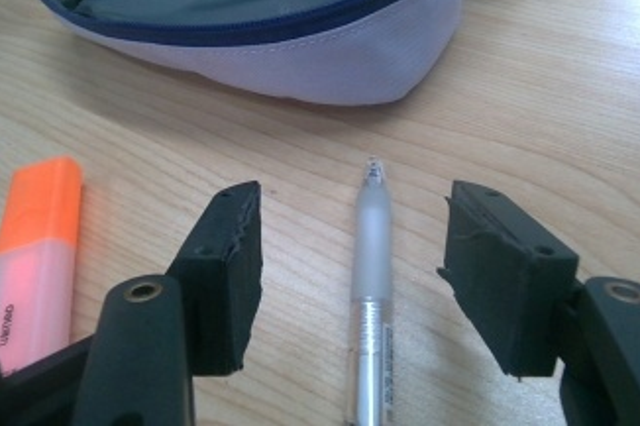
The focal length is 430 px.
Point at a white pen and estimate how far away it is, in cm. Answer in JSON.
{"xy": [370, 334], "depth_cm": 11.0}
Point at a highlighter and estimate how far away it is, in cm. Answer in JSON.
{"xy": [24, 332], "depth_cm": 11.9}
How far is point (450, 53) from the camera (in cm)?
19.2
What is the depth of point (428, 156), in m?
0.157
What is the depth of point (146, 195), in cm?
16.6
